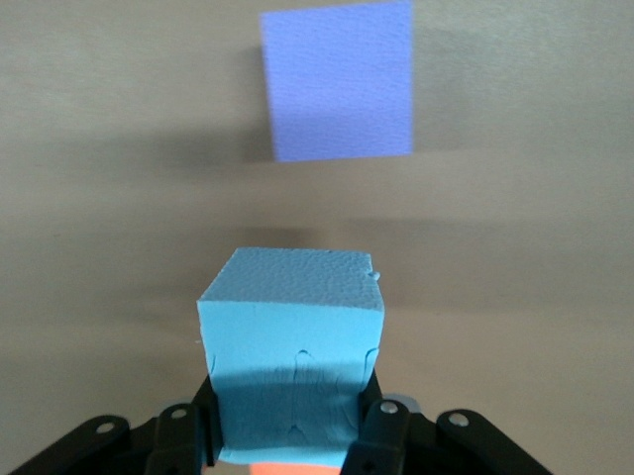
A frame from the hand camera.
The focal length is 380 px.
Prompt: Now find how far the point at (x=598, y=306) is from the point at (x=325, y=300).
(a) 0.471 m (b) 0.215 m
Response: b

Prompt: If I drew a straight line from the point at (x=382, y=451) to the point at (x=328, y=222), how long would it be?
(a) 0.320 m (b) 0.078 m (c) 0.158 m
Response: c

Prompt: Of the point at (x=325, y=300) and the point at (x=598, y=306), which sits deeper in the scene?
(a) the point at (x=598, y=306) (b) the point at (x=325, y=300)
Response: a

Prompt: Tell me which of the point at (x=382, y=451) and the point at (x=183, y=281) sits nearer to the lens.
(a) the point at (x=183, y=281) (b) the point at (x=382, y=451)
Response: b

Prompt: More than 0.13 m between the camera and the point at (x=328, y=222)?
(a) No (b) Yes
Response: b

